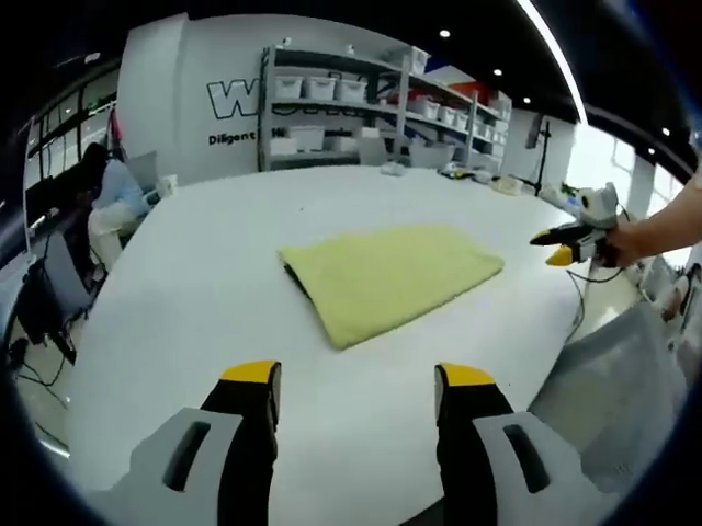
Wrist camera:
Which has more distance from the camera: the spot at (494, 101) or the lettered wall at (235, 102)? spot at (494, 101)
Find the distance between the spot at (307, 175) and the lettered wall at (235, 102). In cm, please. 197.4
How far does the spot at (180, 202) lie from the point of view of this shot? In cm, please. 61.2
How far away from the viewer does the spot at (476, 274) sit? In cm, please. 37.2
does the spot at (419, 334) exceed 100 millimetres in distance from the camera yes
